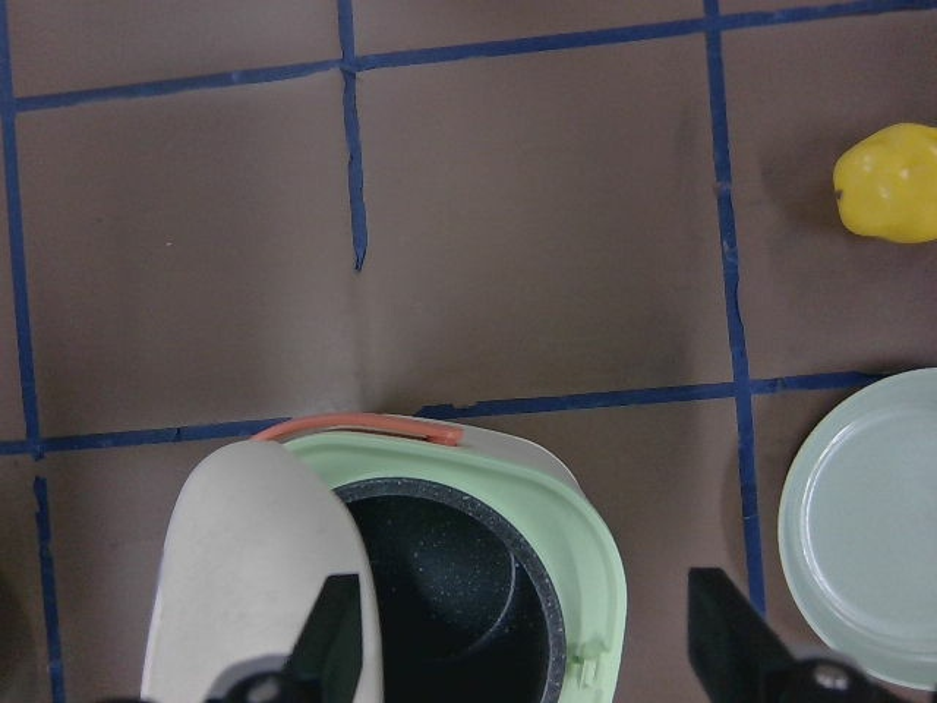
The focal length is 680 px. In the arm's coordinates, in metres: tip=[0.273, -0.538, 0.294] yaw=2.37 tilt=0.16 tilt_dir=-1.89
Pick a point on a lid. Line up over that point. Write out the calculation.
Lid: pixel (256, 573)
Spot straight below the gripper: (523, 507)
Gap right in the image ≈ -0.096 m
Gap up in the image ≈ -0.016 m
Image right, in the arm's axes = (cos(yaw), sin(yaw)) = (cos(2.37), sin(2.37)) = (-0.717, 0.697)
Image up, in the arm's axes = (-sin(yaw), cos(yaw)) = (-0.697, -0.717)
Move = gap right × image right + gap up × image up = -0.096 × (-0.717, 0.697) + (-0.016) × (-0.697, -0.717) = (0.080, -0.055) m
Target = tip + move = (0.273, -0.538) + (0.080, -0.055) = (0.353, -0.593) m
Distance to move = √(0.080² + (-0.055)²) = 0.097 m
Already lined up (within 0.02 m)? 0.097 ≥ 0.02, so no
